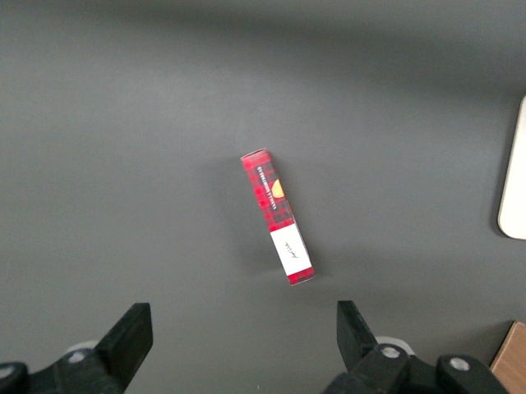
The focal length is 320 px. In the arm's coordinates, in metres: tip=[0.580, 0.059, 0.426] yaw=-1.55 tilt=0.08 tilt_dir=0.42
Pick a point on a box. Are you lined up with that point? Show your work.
Box: at (277, 215)
Spot straight below the gripper: (263, 216)
Error right in the image ≈ 0.021 m
Error up in the image ≈ 0.002 m
Image right, in the arm's axes = (cos(yaw), sin(yaw)) = (cos(-1.55), sin(-1.55)) = (0.021, -1.000)
Image up, in the arm's axes = (-sin(yaw), cos(yaw)) = (1.000, 0.021)
Move = error right × image right + error up × image up = 0.021 × (0.021, -1.000) + 0.002 × (1.000, 0.021) = (0.002, -0.021) m
Target = tip + move = (0.580, 0.059) + (0.002, -0.021) = (0.582, 0.038) m
Distance to move = √(0.002² + (-0.021)²) = 0.021 m
Lined up (within 0.02 m)? 0.021 ≥ 0.02, so no
